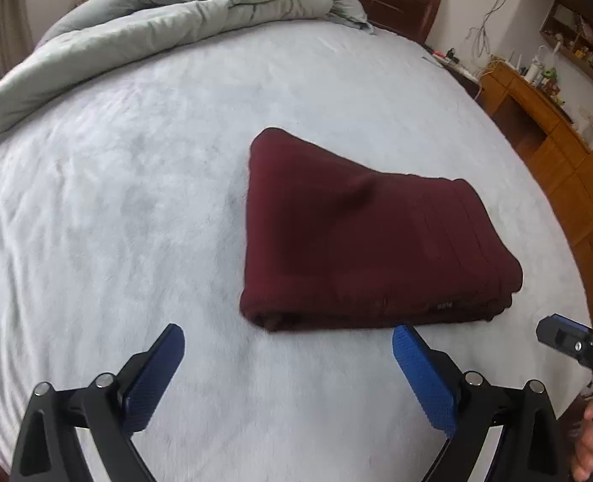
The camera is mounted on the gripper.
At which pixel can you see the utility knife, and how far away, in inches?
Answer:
I can't spot any utility knife.
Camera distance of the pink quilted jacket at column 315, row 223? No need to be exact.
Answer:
The camera can't see the pink quilted jacket from here.
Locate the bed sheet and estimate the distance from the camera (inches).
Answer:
column 119, row 216, 9 inches
